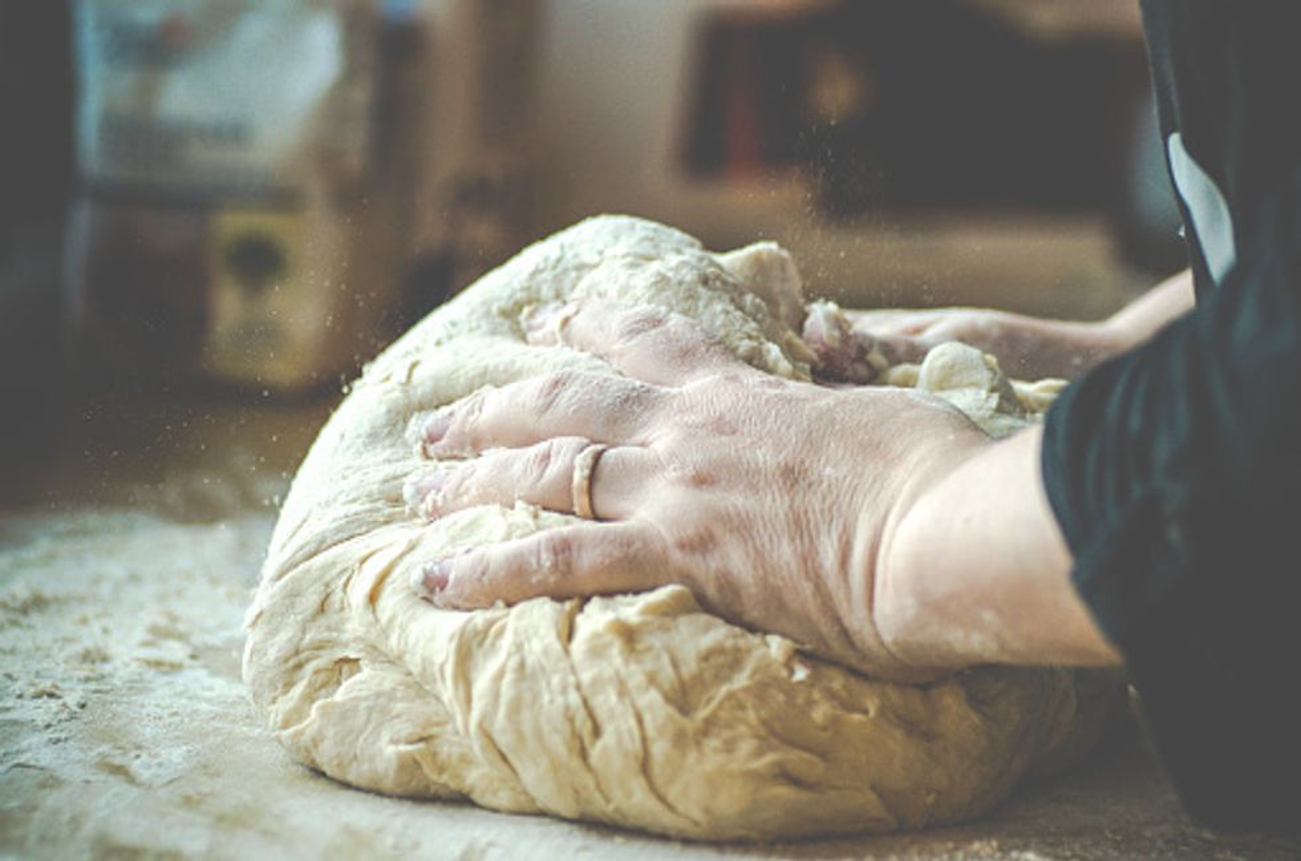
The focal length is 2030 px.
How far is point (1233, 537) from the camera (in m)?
0.54
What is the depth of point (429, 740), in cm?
66.7
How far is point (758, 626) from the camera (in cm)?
65.4
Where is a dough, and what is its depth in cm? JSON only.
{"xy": [616, 655], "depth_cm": 64.2}
